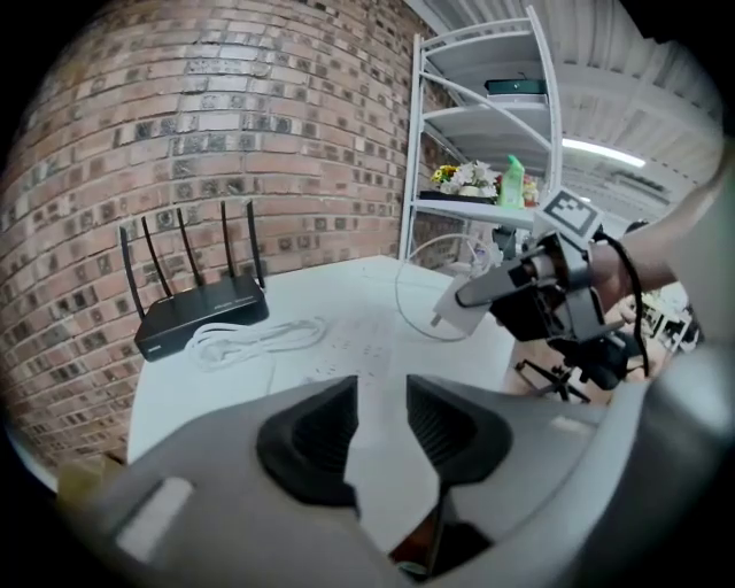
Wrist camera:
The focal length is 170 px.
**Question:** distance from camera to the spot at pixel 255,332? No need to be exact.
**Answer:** Close to 21 centimetres.

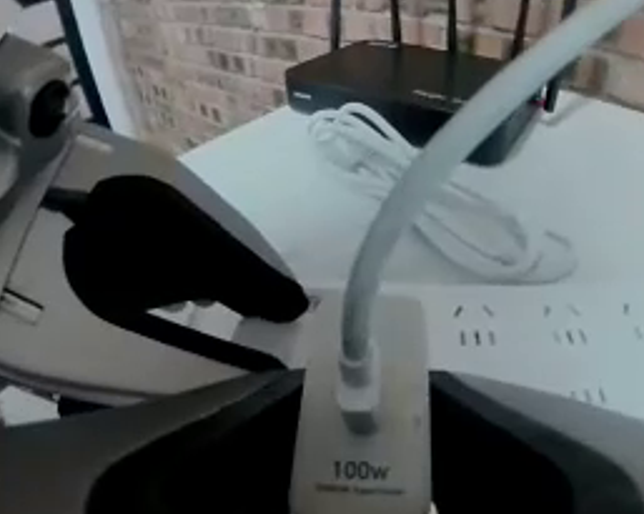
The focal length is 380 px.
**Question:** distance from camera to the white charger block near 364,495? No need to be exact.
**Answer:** Close to 8 centimetres.

